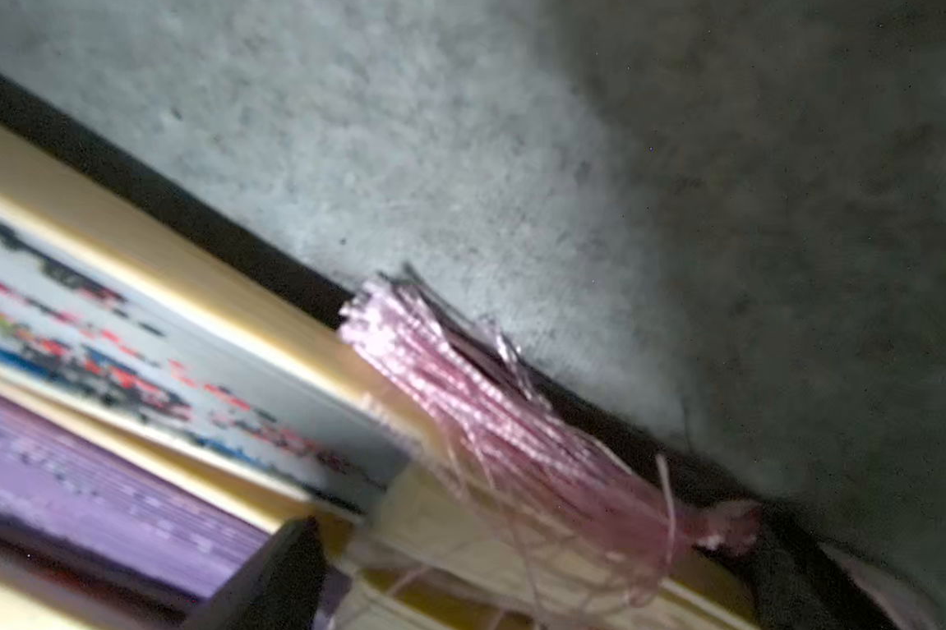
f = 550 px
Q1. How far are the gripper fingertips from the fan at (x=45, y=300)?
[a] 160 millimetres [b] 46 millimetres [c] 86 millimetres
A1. c

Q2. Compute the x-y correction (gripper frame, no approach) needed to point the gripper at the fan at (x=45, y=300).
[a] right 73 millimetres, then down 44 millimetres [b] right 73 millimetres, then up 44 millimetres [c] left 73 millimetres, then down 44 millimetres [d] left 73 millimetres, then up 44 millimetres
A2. d

